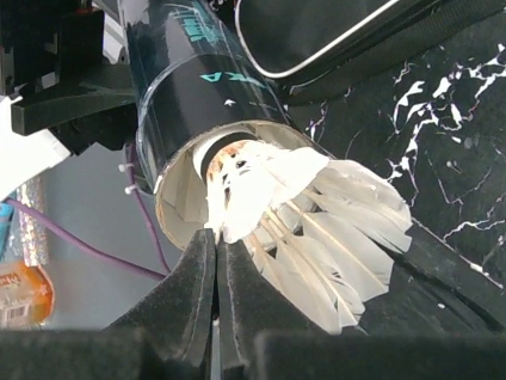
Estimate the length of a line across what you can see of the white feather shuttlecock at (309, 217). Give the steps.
Real size: about 7.0 cm
Endpoints: (225, 146), (387, 283)
Size in pixels = sqrt((387 - 225)^2 + (283 - 146)^2) = 212 px
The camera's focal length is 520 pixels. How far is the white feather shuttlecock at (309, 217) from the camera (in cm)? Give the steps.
Distance from the camera = focal length * real size / size in pixels = 520 * 7.0 / 212 = 17.2 cm
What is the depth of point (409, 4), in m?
0.333
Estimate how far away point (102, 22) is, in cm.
35.8
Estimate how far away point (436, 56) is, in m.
0.343
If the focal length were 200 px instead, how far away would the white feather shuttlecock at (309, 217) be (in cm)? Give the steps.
Distance from the camera = focal length * real size / size in pixels = 200 * 7.0 / 212 = 6.6 cm
